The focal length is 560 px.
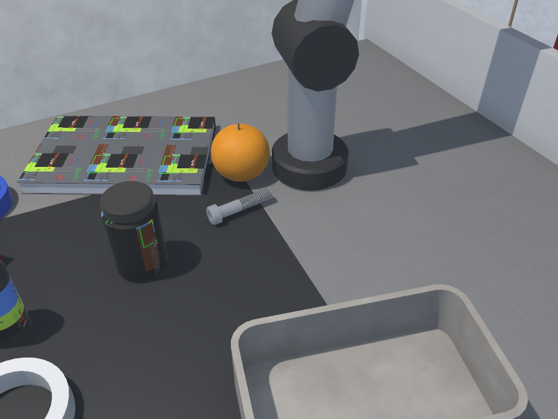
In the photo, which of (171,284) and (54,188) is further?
(54,188)

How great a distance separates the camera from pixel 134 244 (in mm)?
607

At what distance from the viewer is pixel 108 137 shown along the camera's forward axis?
838 mm

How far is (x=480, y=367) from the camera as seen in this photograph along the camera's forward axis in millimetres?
530

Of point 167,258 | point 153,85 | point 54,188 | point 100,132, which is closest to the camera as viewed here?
point 167,258

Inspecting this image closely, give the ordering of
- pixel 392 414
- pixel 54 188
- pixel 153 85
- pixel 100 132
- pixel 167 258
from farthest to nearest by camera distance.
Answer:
pixel 153 85, pixel 100 132, pixel 54 188, pixel 167 258, pixel 392 414

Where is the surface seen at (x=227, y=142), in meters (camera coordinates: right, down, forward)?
(-0.067, -0.087, 0.740)

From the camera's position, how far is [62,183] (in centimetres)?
75.7

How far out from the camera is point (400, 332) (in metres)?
0.588

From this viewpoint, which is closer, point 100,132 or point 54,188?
point 54,188

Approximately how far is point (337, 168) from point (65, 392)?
429mm

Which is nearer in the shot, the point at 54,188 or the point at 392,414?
the point at 392,414

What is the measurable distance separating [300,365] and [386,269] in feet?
0.547

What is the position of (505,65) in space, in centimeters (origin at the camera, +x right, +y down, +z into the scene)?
(33.6, -21.4, 83.8)

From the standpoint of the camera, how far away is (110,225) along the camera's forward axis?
59.4 centimetres

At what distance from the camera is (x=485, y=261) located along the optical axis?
66.9cm

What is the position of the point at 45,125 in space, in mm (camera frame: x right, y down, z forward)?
(-373, -134, 901)

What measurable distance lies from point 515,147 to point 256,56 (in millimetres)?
518

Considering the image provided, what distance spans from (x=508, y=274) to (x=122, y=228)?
438 mm

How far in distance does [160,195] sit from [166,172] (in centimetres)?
3.2

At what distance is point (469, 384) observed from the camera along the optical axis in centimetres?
54.3

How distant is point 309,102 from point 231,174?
0.141 meters

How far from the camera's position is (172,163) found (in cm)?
78.7
